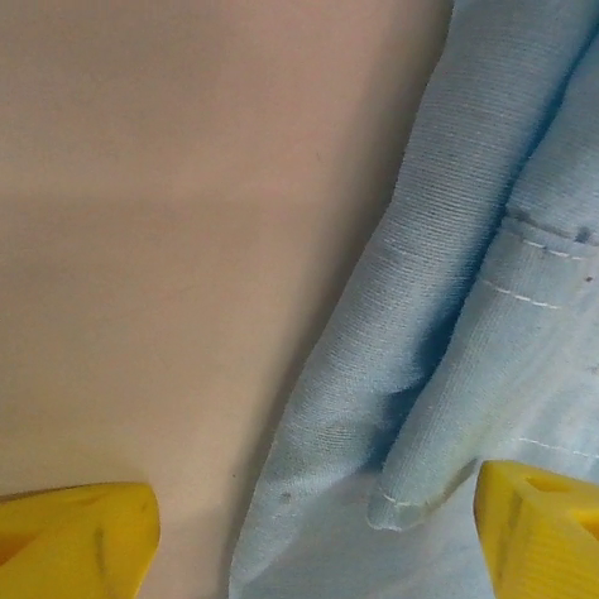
Operator: When the shirt @ (528,190) is dragged toward the photo's centre, which side of it trails, left or right?
1) left
2) right
Robot: 2
Operator: Cropping away the half of the image without the part of the shirt @ (528,190), which half would be kept, left or right?
1) left
2) right
Robot: 2
